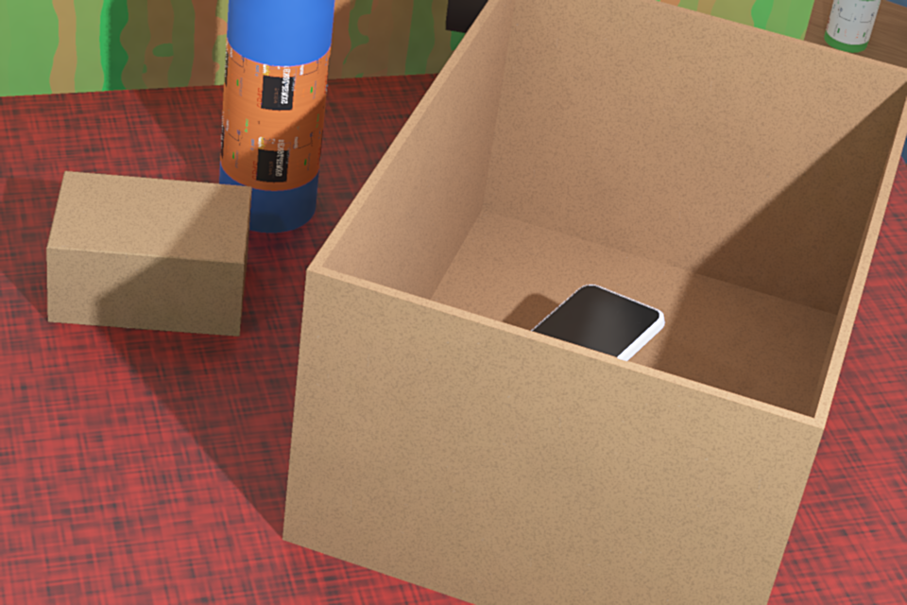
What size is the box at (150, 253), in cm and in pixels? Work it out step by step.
True size ≈ 13.6 cm
Edges: (47, 245), (246, 261)
Apparent size = √((246 − 47)² + (261 − 245)²) = 200 px
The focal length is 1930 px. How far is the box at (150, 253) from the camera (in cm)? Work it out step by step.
Depth = focal length × true size / apparent size = 1930 × 13.6 / 200 = 131.2 cm
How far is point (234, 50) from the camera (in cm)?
139.2
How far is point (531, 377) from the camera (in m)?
1.087
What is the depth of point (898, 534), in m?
1.303
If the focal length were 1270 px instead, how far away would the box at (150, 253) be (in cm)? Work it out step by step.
Depth = focal length × true size / apparent size = 1270 × 13.6 / 200 = 86.4 cm
